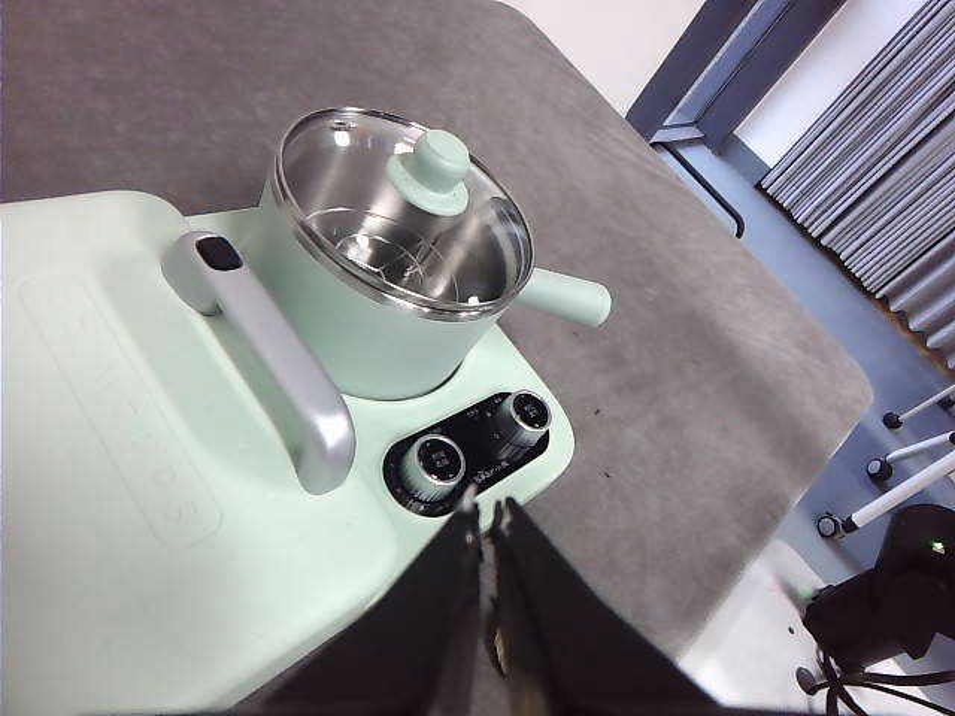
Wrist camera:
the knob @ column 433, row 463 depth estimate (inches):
14.9
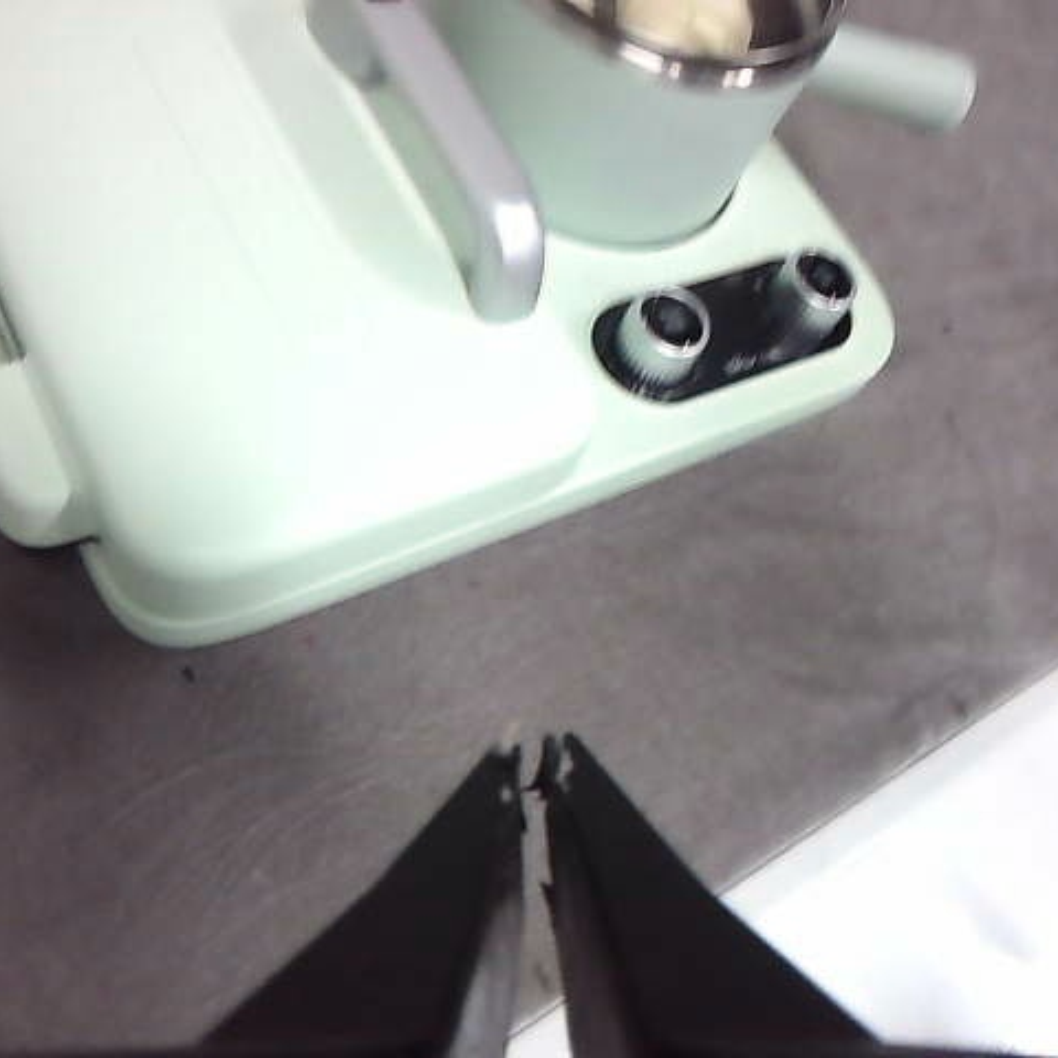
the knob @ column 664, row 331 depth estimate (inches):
15.2
